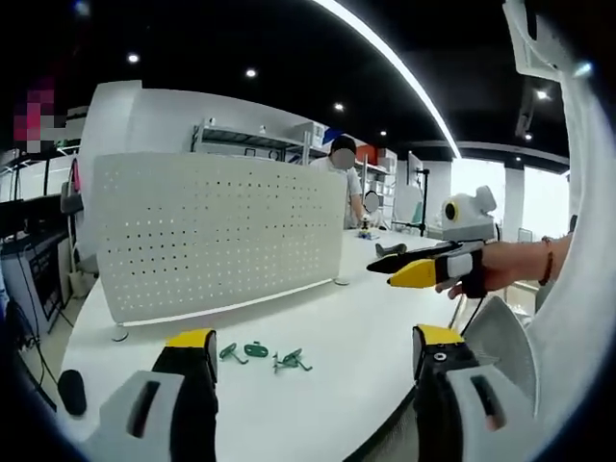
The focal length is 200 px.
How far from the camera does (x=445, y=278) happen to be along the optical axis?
171 mm

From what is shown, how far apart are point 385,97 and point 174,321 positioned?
4.018 m

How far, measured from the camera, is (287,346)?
357mm

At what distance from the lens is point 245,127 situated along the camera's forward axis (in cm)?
268.5

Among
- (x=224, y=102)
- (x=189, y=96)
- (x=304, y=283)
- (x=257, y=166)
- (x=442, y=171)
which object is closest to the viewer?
(x=257, y=166)

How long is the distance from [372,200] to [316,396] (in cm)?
251.6

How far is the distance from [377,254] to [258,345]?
782mm

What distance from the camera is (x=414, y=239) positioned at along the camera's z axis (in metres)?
1.684

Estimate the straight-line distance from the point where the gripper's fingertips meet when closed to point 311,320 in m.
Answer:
0.368

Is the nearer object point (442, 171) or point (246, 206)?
point (246, 206)

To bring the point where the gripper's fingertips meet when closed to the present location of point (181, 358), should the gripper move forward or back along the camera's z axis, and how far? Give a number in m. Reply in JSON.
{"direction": "back", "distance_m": 0.064}

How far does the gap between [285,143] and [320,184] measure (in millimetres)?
2480

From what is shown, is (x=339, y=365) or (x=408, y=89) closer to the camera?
(x=339, y=365)

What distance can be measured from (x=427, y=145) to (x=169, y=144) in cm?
564.4

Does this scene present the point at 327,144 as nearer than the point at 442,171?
Yes

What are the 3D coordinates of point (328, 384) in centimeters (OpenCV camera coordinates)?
(2.6, 24.0, 26.3)

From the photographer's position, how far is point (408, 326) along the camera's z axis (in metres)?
0.424

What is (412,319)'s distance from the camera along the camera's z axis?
0.460 meters

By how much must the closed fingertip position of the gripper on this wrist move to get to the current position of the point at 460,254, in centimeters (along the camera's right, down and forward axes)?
(15.6, -3.1, 4.5)

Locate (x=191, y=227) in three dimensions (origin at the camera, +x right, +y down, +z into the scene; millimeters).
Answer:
(-255, -16, 374)

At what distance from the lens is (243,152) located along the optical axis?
274.7 centimetres

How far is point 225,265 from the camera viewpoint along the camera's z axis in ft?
1.454

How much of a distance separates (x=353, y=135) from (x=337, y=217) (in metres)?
4.335

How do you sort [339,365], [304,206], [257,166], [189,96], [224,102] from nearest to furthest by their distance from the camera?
[339,365]
[257,166]
[304,206]
[189,96]
[224,102]

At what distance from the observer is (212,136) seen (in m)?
2.094

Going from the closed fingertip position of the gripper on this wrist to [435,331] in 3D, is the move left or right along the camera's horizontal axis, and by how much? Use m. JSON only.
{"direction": "right", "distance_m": 0.074}

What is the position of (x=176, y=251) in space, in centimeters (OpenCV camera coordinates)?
(-28.6, 3.4, 36.0)
